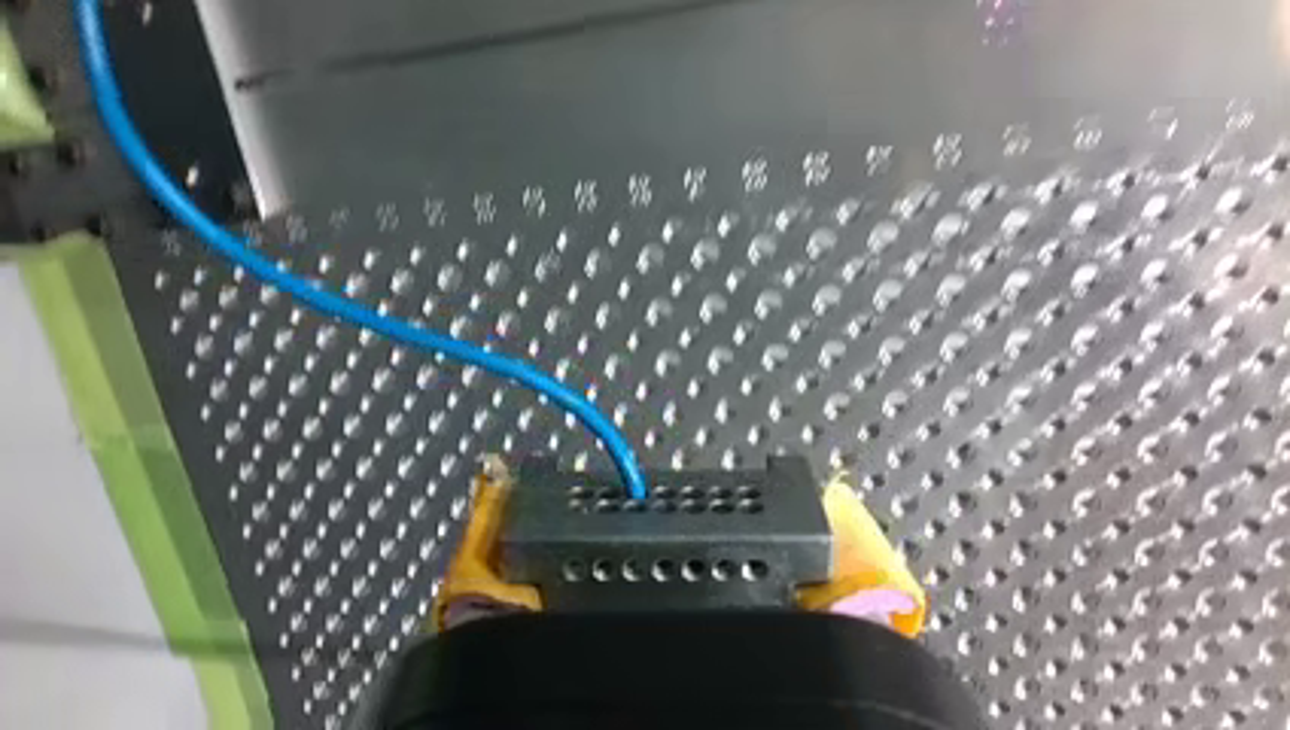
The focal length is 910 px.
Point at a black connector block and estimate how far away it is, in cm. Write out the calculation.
Location: (670, 527)
Endpoints: (500, 536), (828, 532)
Apparent span = sqrt((828 - 500)^2 + (536 - 532)^2) = 328 px
Physical span ≈ 4.0 cm
Distance = focal length * physical span / apparent span = 910 * 4.0 / 328 = 11.1 cm
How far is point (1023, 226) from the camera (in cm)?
28.8
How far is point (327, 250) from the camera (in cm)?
35.5
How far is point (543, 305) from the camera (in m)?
0.341
